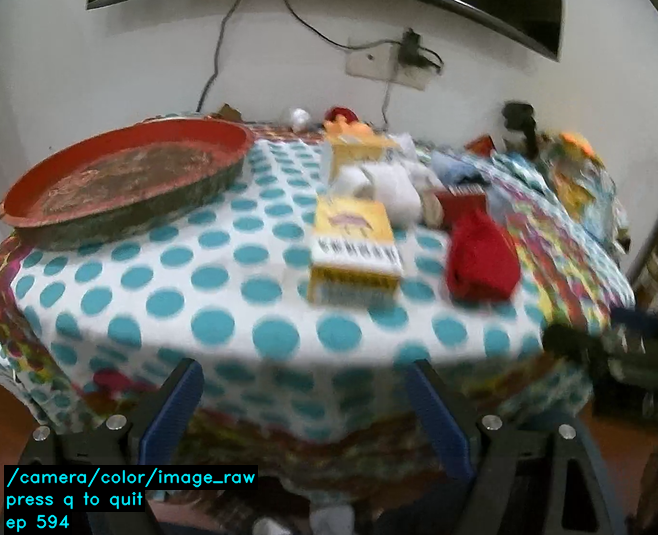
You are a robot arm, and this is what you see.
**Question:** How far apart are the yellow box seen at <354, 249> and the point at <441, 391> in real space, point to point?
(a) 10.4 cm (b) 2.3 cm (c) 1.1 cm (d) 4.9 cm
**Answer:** a

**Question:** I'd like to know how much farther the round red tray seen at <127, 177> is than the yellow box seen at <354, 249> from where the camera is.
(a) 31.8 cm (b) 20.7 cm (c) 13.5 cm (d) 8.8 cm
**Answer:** c

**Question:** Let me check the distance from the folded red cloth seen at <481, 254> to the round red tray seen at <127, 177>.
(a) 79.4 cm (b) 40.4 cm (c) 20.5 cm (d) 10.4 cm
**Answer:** b

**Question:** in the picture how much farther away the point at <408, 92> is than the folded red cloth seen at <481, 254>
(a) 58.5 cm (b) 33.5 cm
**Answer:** b

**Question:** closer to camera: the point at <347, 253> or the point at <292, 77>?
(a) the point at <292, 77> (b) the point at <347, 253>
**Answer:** b

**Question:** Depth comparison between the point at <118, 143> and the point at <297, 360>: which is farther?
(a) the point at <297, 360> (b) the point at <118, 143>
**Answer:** b

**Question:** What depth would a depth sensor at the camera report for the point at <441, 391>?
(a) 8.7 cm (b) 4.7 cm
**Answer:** a

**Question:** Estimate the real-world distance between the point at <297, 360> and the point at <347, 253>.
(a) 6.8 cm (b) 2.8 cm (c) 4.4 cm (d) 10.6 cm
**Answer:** a

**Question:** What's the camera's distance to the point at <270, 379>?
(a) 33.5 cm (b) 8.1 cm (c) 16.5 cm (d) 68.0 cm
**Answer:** c

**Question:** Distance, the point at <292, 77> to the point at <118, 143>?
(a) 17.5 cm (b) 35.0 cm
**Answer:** b

